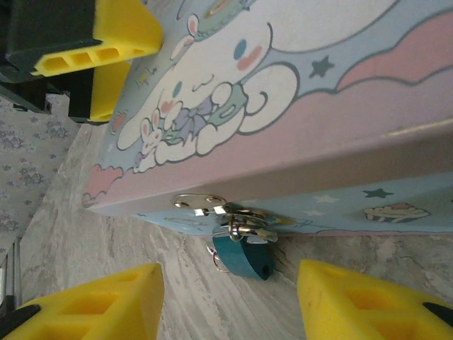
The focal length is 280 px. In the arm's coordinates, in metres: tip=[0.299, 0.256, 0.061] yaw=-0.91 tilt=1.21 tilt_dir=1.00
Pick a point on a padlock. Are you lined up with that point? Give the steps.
Padlock: at (244, 256)
Going straight down, the gripper lands at: (295, 293)
Gap right in the picture ≈ -0.006 m
Gap up in the picture ≈ 0.011 m
Picture right, in the arm's axes = (cos(yaw), sin(yaw)) = (cos(-0.91), sin(-0.91)) = (0.614, -0.790)
Picture up, in the arm's axes = (-sin(yaw), cos(yaw)) = (0.790, 0.614)
Move = gap right × picture right + gap up × picture up = -0.006 × (0.614, -0.790) + 0.011 × (0.790, 0.614) = (0.005, 0.011) m
New position = tip + move = (0.299, 0.256) + (0.005, 0.011) = (0.304, 0.267) m
Length of the move = √(0.005² + 0.011²) = 0.012 m
Lined up (within 0.02 m)? 0.012 < 0.02, so yes
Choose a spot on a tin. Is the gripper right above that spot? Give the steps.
Tin: at (284, 106)
Going straight down, the gripper lands at: (295, 293)
Gap right in the picture ≈ 0.048 m (measured parallel to the ground, though from here the point appears left of the landing spot)
Gap up in the picture ≈ 0.019 m
Picture right, in the arm's axes = (cos(yaw), sin(yaw)) = (cos(-0.91), sin(-0.91)) = (0.614, -0.790)
Picture up, in the arm's axes = (-sin(yaw), cos(yaw)) = (0.790, 0.614)
Move = gap right × picture right + gap up × picture up = 0.048 × (0.614, -0.790) + 0.019 × (0.790, 0.614) = (0.044, -0.026) m
New position = tip + move = (0.299, 0.256) + (0.044, -0.026) = (0.343, 0.230) m
Length of the move = √(0.044² + (-0.026)²) = 0.051 m
Lined up (within 0.02 m)? 0.051 ≥ 0.02, so no
